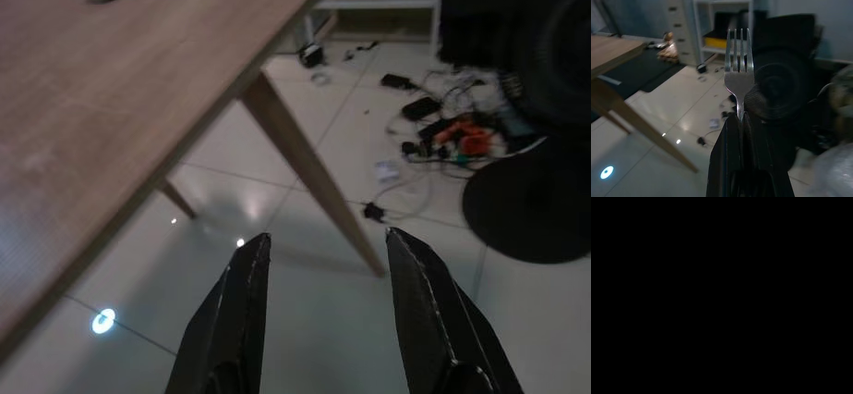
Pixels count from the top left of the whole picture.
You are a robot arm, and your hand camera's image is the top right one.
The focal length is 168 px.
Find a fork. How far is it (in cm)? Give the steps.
Position in the image: (738, 78)
Edge pixels: (723, 77), (753, 75)
Apparent size = √((753 − 723)² + (77 − 75)²) = 30 px
Real size ≈ 2.3 cm
Depth = focal length × real size / apparent size = 168 × 2.3 / 30 = 12.9 cm
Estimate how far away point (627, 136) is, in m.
1.107
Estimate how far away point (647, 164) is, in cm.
93.3
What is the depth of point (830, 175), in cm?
62.8
